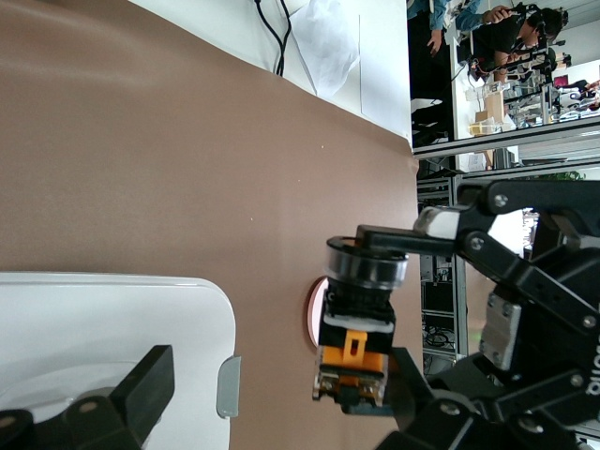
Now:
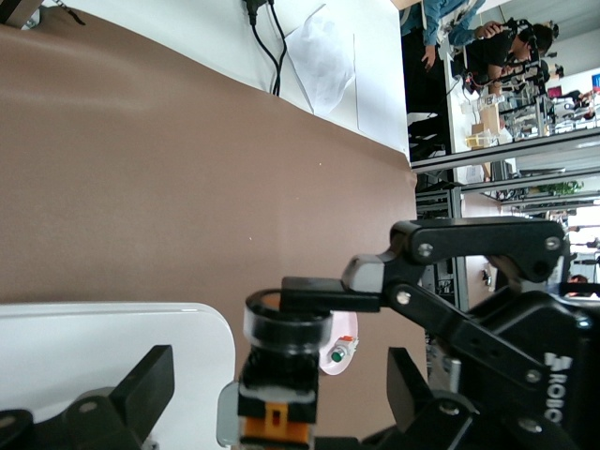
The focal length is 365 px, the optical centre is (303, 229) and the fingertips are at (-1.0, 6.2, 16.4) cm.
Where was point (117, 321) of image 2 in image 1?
[121, 293]
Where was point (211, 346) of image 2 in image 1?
[212, 323]
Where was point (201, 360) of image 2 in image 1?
[202, 335]
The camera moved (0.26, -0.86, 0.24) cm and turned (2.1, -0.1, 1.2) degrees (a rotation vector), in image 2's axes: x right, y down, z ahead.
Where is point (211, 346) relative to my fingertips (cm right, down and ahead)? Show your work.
Match in image 1: (212, 323)
Lens distortion: small
Corrected for the turn = (212, 323) rotated by (-2.1, 0.1, -1.2) degrees = (214, 339)
Disparity in y = 339 - 346 = -7 px, too small to triangulate
Depth by eye ~ 38.1 cm
Right of the camera = (x - centre x) * depth / focal length = (211 - 303) * 38.1 / 365 = -9.6 cm
Down from the camera = (y - centre y) * depth / focal length = (346 - 229) * 38.1 / 365 = 12.2 cm
Offset = (right, down, depth) - fingertips = (-9.6, 12.2, 38.1) - (-1.0, 6.2, 16.4) = (-8.6, 6.0, 21.7) cm
Would closing now pinch that exact spot? no
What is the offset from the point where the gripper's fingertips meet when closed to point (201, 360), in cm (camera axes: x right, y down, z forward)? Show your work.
Match in image 1: (202, 335)
Lens distortion: small
Corrected for the turn = (202, 335) rotated by (-2.1, 0.1, -1.2) degrees = (204, 352)
Disparity in y = 352 - 360 = -8 px, too small to triangulate
Depth by eye ~ 37.0 cm
Right of the camera = (x - centre x) * depth / focal length = (201 - 303) * 37.0 / 365 = -10.3 cm
Down from the camera = (y - centre y) * depth / focal length = (360 - 229) * 37.0 / 365 = 13.3 cm
Offset = (right, down, depth) - fingertips = (-10.3, 13.3, 37.0) - (-1.0, 6.2, 16.4) = (-9.3, 7.1, 20.6) cm
Would closing now pinch that exact spot? no
